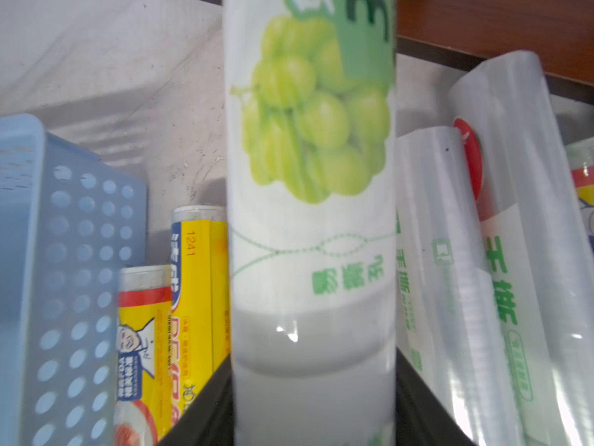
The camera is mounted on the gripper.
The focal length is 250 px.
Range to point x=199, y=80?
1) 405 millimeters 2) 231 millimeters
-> 2) 231 millimeters
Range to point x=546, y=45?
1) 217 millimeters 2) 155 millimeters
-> 2) 155 millimeters
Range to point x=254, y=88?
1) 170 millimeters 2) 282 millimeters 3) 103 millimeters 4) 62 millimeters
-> 4) 62 millimeters
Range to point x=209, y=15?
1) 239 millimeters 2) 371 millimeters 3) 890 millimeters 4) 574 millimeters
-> 1) 239 millimeters
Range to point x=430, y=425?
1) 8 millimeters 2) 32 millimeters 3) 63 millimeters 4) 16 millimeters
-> 3) 63 millimeters
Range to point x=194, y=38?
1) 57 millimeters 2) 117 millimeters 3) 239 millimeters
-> 3) 239 millimeters
